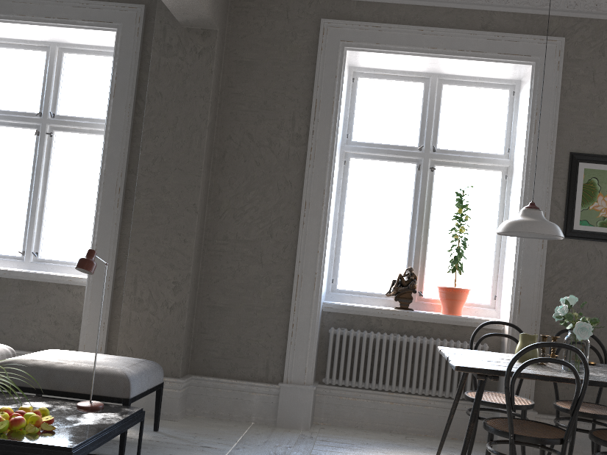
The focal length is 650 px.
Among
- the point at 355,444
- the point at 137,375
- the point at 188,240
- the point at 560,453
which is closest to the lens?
the point at 560,453

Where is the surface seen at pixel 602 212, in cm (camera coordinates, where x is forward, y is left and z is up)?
(450, -211, 11)

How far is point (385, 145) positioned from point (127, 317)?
2319 millimetres

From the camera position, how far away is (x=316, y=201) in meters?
4.72

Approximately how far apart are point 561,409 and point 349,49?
9.44ft

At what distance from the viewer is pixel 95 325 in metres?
4.84

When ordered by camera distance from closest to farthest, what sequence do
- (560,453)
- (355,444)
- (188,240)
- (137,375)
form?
(560,453) < (137,375) < (355,444) < (188,240)

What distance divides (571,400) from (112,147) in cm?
369

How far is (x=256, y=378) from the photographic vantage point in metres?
4.71

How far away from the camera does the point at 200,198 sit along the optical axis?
467 cm

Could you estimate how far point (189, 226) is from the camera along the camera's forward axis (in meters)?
4.64

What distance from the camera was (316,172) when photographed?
4740mm

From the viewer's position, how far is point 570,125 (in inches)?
180

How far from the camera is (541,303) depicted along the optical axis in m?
4.48

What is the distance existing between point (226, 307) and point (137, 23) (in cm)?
222

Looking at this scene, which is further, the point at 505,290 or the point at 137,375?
the point at 505,290

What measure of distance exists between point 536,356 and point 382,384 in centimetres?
139

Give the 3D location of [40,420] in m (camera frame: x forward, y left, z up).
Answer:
(3.01, 1.19, -0.87)

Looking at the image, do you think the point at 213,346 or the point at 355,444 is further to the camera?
the point at 213,346

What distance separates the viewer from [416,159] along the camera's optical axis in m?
5.08

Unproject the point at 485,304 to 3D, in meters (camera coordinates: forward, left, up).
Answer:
(4.94, -1.40, -0.60)

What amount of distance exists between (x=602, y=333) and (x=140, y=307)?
10.7 ft

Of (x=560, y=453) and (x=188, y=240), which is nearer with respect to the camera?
(x=560, y=453)
